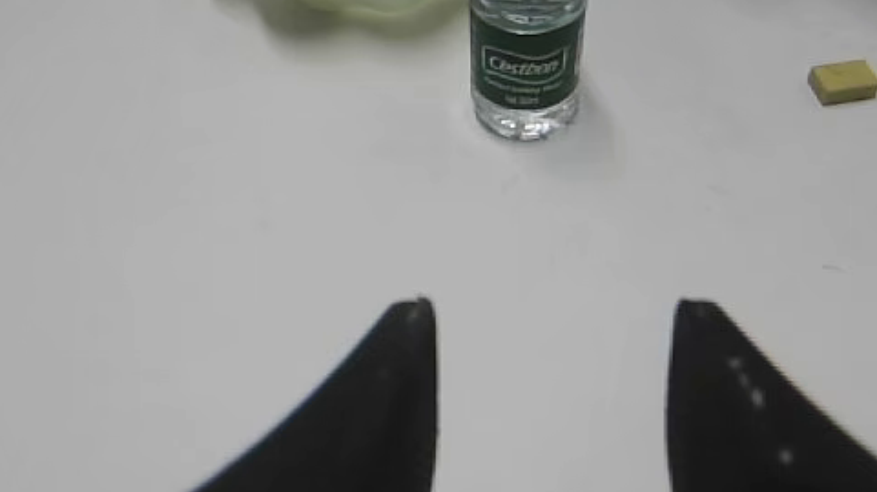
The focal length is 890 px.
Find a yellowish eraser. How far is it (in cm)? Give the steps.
Location: (835, 82)
Opposite edges: (811, 87), (876, 77)
Apparent size = sqrt((876 - 811)^2 + (87 - 77)^2) = 66 px
Actual size: about 3.6 cm
Depth = focal length * actual size / apparent size = 890 * 3.6 / 66 = 48.5 cm
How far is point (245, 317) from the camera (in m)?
0.397
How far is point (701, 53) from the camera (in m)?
0.524
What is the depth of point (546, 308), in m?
0.403
